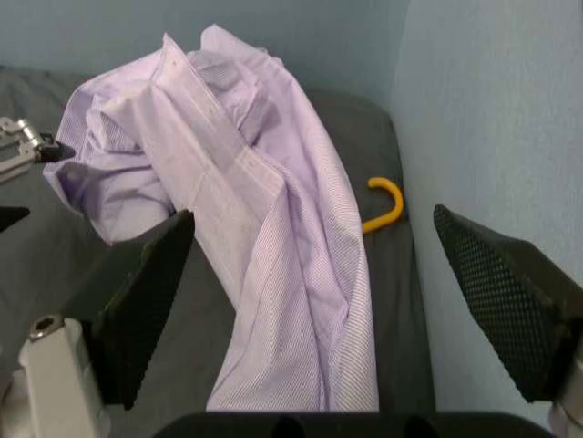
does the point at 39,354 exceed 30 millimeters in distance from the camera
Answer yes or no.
yes
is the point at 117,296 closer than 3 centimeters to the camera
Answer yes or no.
no
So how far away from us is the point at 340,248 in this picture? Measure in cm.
30.4 centimeters
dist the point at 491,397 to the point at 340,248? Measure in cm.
15.4 centimeters
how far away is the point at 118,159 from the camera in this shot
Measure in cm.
36.1 centimeters
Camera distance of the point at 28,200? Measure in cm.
45.4 centimeters
